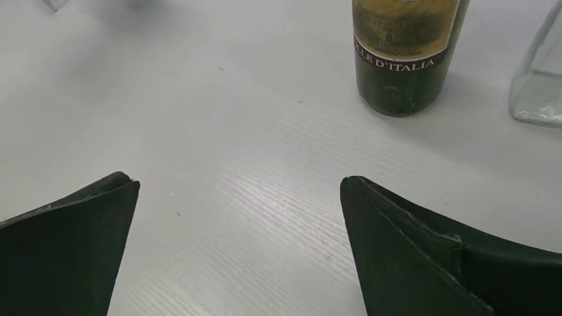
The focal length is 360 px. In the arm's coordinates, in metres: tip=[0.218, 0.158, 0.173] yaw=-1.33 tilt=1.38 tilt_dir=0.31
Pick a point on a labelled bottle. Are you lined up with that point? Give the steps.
Labelled bottle: at (409, 21)
Where the gripper would land, going straight down: (303, 255)
Gap right in the picture ≈ 0.093 m
Gap up in the picture ≈ 0.111 m
Picture right, in the arm's axes = (cos(yaw), sin(yaw)) = (cos(-1.33), sin(-1.33)) = (0.238, -0.971)
Picture up, in the arm's axes = (-sin(yaw), cos(yaw)) = (0.971, 0.238)
Move = gap right × picture right + gap up × picture up = 0.093 × (0.238, -0.971) + 0.111 × (0.971, 0.238) = (0.130, -0.064) m
Goal = tip + move = (0.218, 0.158) + (0.130, -0.064) = (0.348, 0.094) m
Length of the move = √(0.130² + (-0.064)²) = 0.145 m
Lined up (within 0.02 m)? 0.145 ≥ 0.02, so no
